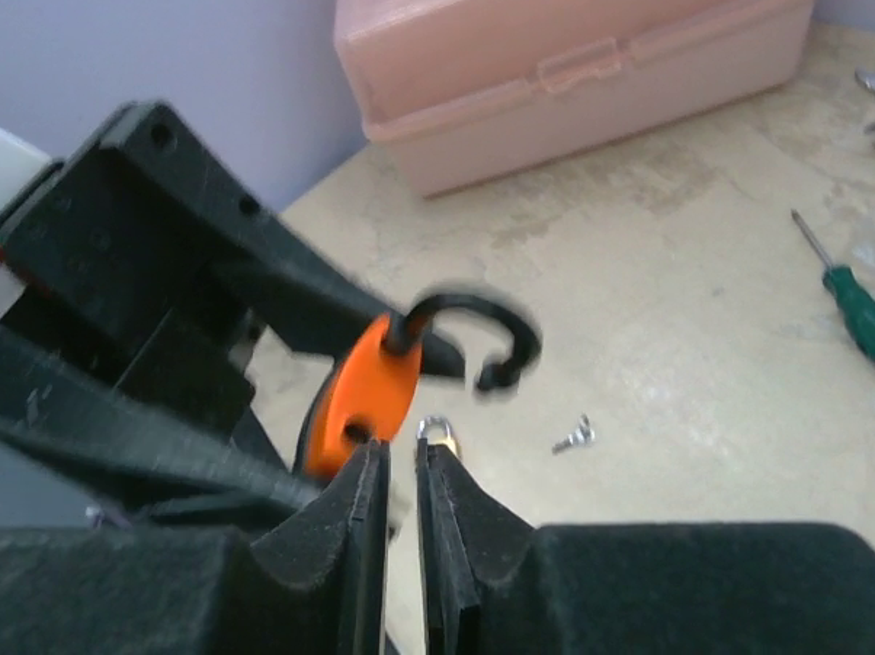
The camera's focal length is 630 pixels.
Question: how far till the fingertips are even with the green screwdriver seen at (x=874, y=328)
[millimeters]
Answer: approximately 201 mm

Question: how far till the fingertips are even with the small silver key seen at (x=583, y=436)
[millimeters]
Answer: approximately 181 mm

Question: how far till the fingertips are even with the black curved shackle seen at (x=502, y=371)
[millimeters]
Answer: approximately 14 mm

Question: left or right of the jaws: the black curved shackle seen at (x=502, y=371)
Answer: right

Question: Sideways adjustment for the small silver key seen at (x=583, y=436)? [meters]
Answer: 0.133 m right

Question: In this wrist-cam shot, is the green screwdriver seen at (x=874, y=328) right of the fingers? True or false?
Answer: true

